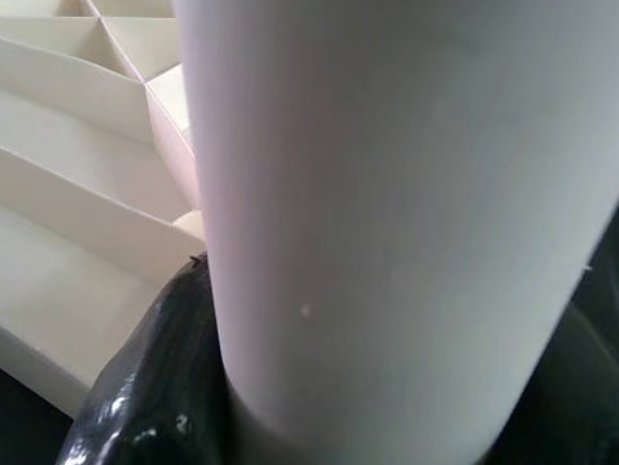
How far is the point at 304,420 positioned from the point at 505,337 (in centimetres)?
2.3

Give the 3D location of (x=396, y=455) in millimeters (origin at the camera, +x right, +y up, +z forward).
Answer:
(10, -24, 58)

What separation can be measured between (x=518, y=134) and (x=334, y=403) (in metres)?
0.033

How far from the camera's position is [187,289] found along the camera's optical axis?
0.230 feet

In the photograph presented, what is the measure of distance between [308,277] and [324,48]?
0.071 ft

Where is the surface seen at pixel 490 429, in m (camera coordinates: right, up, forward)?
(0.021, -0.023, 0.061)

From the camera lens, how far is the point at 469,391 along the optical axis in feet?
0.182

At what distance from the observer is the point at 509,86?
4.6cm

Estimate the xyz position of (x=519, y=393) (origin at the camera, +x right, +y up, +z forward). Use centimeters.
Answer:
(2.4, -1.8, 6.1)

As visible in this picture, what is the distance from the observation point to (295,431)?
0.059m

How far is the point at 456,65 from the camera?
4.5cm

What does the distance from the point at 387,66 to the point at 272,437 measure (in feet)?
0.140

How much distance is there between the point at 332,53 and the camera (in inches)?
1.81

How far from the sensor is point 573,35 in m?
0.045

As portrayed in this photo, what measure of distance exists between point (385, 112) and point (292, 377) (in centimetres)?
2.9

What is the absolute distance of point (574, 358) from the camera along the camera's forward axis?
2.36 inches

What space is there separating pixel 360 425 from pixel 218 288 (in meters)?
0.021

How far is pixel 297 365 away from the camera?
5.5 cm
